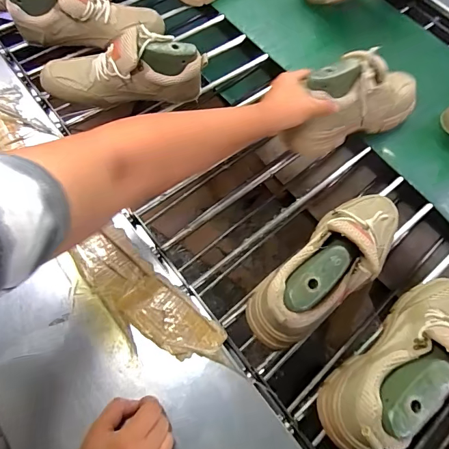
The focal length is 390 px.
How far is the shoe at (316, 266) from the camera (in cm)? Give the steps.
Edges: (257, 340), (393, 203)
Real size across the view: about 25.5 cm
Apparent size = sqrt((393 - 257)^2 + (340 - 203)^2) = 193 px
Distance = focal length * real size / apparent size = 390 * 25.5 / 193 = 51.5 cm
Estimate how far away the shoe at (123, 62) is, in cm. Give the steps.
Edges: (41, 70), (206, 63)
Real size across the view: about 27.9 cm
Apparent size = sqrt((206 - 41)^2 + (70 - 63)^2) = 165 px
Distance = focal length * real size / apparent size = 390 * 27.9 / 165 = 65.9 cm
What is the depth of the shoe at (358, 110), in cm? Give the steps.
Edges: (281, 136), (416, 81)
Real size across the view: about 23.9 cm
Apparent size = sqrt((416 - 281)^2 + (136 - 81)^2) = 146 px
Distance = focal length * real size / apparent size = 390 * 23.9 / 146 = 63.8 cm
